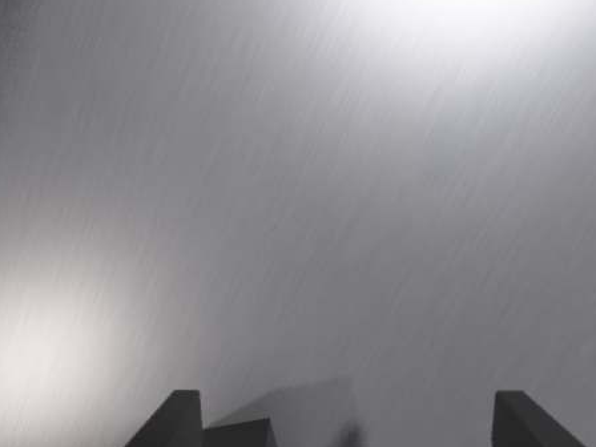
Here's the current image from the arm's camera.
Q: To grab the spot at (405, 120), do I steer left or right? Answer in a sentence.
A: Relative to the end effector, the spot at (405, 120) falls on the right.
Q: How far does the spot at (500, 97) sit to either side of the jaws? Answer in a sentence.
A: Seen from the wrist camera, the spot at (500, 97) is offset from the fingertips by 63 millimeters right.
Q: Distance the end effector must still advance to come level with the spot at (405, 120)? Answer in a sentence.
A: The forward offset of the spot at (405, 120) from the gripper's fingertips along the gripper's pointing direction is 103 millimeters.
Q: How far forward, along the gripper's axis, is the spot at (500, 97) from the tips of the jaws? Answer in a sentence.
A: Along the gripper's pointing direction, the spot at (500, 97) lies ahead of the fingertips by 103 millimeters.
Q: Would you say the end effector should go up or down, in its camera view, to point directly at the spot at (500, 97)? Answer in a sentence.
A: In the camera picture, the jaws need to travel toward the spot at (500, 97) by going up.
